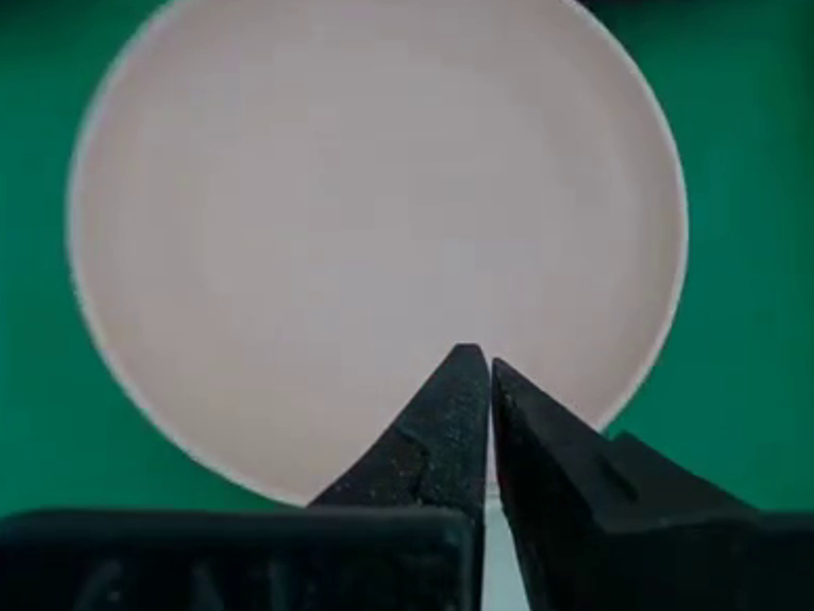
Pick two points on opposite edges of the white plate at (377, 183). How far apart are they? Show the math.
Real size ~ 19.3 cm
Opposite edges: (77, 278), (667, 127)
Apparent size = sqrt((667 - 77)**2 + (278 - 127)**2) = 609 px
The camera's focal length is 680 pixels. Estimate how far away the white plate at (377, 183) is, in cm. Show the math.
Depth = focal length * real size / apparent size = 680 * 19.3 / 609 = 21.6 cm
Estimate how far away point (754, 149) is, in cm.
25.5
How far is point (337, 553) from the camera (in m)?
0.035
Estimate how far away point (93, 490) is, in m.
0.206
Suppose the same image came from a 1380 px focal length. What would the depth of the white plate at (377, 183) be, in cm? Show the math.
Depth = focal length * real size / apparent size = 1380 * 19.3 / 609 = 43.7 cm
